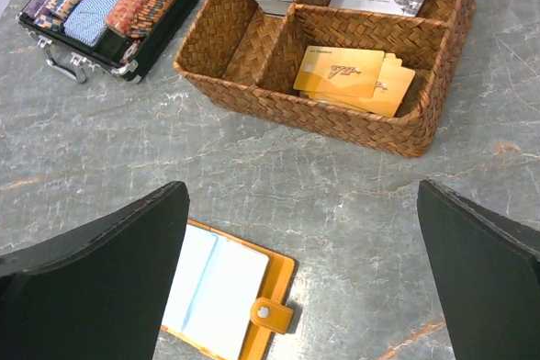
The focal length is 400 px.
Q1. Can you estimate how long the orange-yellow credit card seen at (338, 70) is?
A1. The longest measurement of the orange-yellow credit card seen at (338, 70) is around 83 millimeters.

Q2. what is distance of the basket seen at (238, 58) to the camera
A2. The camera is separated from the basket seen at (238, 58) by 481 millimeters.

Q3. Quick one: depth of the orange-yellow credit card seen at (338, 70)?
A3. Looking through the camera, the orange-yellow credit card seen at (338, 70) is about 401 millimeters away.

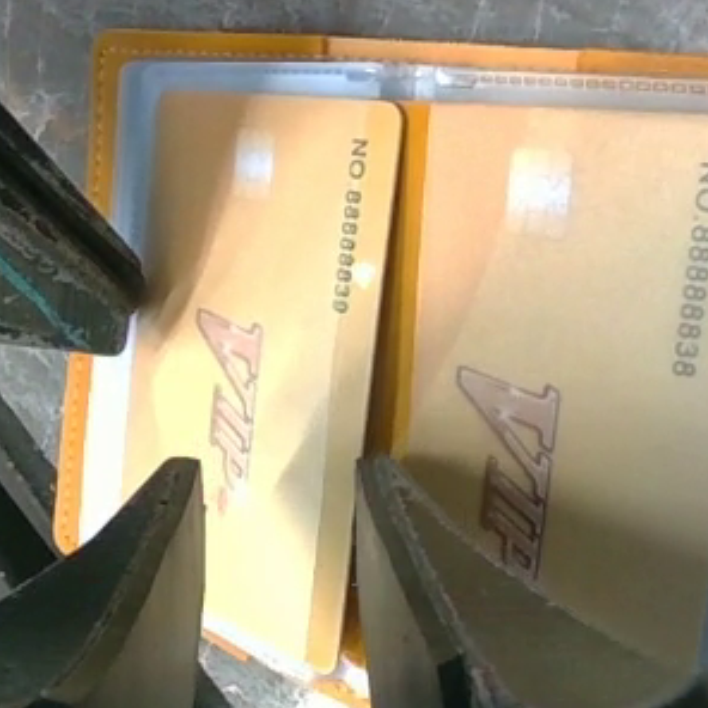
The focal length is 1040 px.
Q4. Can you estimate how long the thin credit card seen at (276, 168) is?
A4. The longest measurement of the thin credit card seen at (276, 168) is around 87 millimeters.

Q5. what is distance of the thin credit card seen at (276, 168) to the camera
A5. The camera is separated from the thin credit card seen at (276, 168) by 157 millimeters.

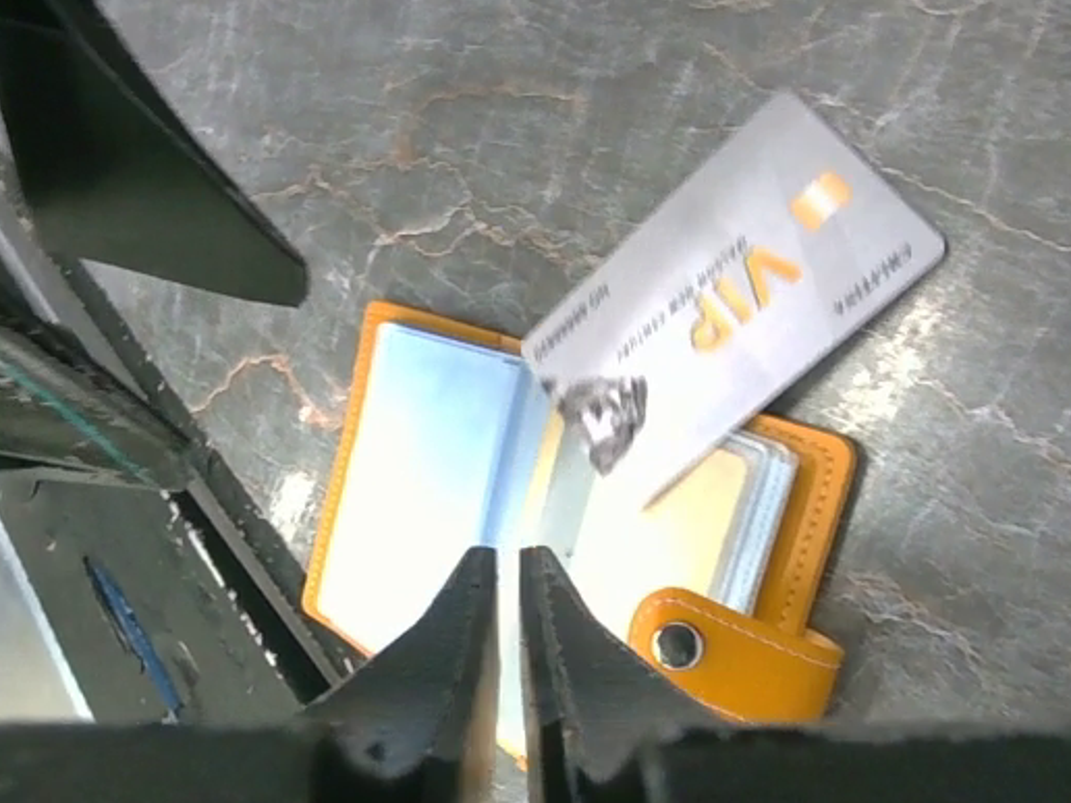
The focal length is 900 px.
Q6. Can you estimate how long the white VIP card seen at (787, 243) is?
A6. The longest measurement of the white VIP card seen at (787, 243) is around 87 millimeters.

Q7. what is distance of the white VIP card seen at (787, 243) to the camera
A7. The camera is separated from the white VIP card seen at (787, 243) by 190 millimeters.

